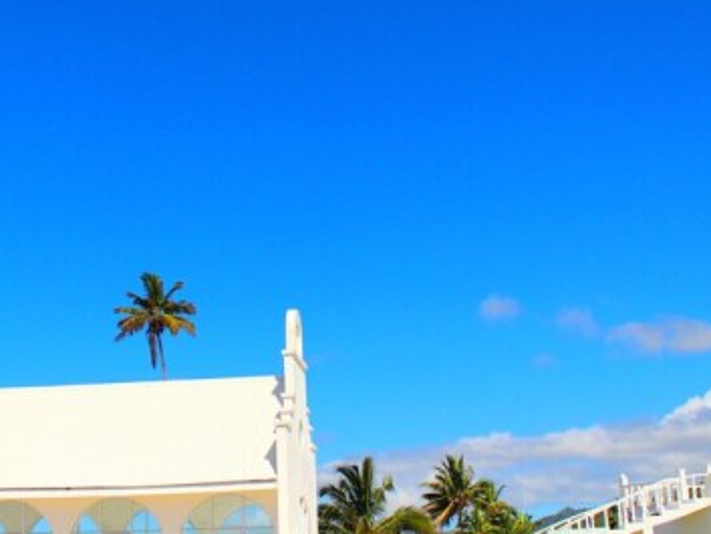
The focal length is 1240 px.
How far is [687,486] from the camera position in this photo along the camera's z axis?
124 ft

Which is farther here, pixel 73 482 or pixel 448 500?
pixel 448 500

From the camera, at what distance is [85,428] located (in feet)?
115

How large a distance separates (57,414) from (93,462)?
3.48 metres

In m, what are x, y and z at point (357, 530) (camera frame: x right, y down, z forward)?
(0.05, 9.29, 43.89)

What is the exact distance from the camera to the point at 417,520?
152 ft

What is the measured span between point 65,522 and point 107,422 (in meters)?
3.66

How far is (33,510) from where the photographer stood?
32872mm

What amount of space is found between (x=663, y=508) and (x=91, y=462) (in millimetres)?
16762

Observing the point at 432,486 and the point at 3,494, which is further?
the point at 432,486

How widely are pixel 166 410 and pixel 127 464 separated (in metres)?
2.84

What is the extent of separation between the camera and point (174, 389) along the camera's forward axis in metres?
36.2

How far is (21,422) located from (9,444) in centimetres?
130

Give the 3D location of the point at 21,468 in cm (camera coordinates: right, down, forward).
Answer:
(-912, 552, 3331)

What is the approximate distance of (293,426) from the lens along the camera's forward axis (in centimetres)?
3317

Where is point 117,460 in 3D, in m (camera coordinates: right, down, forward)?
(-6.43, 5.24, 33.21)

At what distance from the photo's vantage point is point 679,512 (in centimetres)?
3717

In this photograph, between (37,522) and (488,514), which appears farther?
(488,514)

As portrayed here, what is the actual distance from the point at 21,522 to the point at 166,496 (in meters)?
4.19

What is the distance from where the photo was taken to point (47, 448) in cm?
3431

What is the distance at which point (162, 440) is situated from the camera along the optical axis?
112 ft
